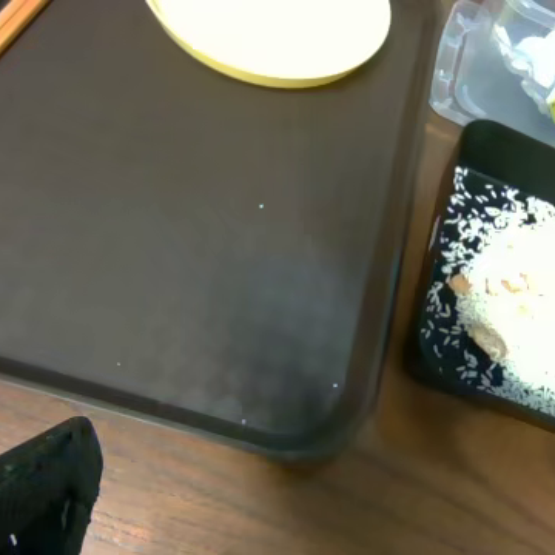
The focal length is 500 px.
Prompt: Which is closer, the yellow plate located at (281, 43) or the black tray located at (127, 239), to the gripper fingertips?
Response: the black tray

